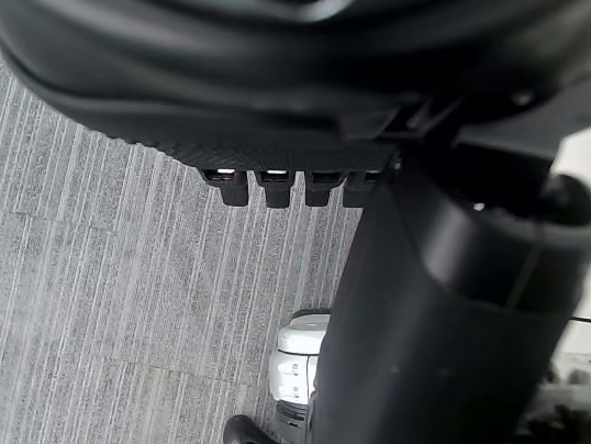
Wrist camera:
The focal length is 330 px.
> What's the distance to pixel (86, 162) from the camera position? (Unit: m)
0.626 metres
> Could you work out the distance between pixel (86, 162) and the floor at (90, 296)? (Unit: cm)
25.3 centimetres
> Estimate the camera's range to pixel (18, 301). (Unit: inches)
23.3 inches
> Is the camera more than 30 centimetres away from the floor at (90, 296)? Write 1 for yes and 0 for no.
1
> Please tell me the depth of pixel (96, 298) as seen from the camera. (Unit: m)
0.594 metres
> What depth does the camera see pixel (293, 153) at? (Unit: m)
0.065 metres
